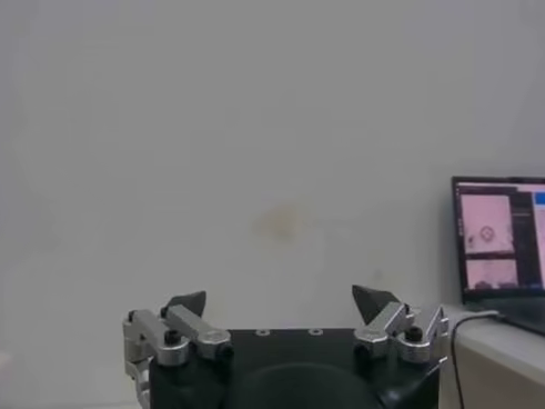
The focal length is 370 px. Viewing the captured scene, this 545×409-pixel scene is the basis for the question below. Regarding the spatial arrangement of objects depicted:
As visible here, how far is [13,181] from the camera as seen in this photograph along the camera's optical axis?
649 mm

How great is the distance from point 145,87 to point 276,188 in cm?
32.2

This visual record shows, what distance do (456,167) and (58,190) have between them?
32.19 inches

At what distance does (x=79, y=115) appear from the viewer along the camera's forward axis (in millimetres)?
679

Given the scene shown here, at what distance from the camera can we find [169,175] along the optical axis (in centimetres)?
70.3

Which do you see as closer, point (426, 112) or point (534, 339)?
point (534, 339)

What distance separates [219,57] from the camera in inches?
28.89

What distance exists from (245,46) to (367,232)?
456mm

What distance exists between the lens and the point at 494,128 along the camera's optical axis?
83.8 centimetres

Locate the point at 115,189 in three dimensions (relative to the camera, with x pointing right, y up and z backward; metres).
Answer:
(-0.297, 0.028, -0.683)

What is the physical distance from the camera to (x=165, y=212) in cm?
69.8

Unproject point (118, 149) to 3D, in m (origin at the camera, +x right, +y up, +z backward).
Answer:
(-0.294, 0.104, -0.689)

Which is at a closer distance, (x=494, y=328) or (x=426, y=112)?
(x=494, y=328)

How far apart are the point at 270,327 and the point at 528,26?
0.911m

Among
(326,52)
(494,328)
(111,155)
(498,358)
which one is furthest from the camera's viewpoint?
(326,52)

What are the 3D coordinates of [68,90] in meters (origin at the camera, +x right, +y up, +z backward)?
(-0.385, 0.214, -0.678)

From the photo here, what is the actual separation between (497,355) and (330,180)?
1.354ft

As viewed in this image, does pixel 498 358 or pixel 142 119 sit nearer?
pixel 498 358

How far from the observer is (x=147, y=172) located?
696 millimetres

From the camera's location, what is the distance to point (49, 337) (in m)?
0.641

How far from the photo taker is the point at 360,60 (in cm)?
78.9

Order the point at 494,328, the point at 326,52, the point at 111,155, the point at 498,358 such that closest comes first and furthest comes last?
the point at 498,358
the point at 494,328
the point at 111,155
the point at 326,52

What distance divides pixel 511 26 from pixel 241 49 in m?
0.639
